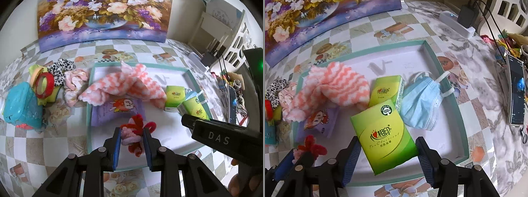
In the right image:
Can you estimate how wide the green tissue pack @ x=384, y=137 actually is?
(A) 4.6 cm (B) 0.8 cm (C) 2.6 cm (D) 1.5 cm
(A) 4.6 cm

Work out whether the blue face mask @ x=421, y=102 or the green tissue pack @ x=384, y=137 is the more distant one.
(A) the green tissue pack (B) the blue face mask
(B) the blue face mask

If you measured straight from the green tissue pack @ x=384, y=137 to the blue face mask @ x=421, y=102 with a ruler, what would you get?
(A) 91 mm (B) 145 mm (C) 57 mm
(A) 91 mm

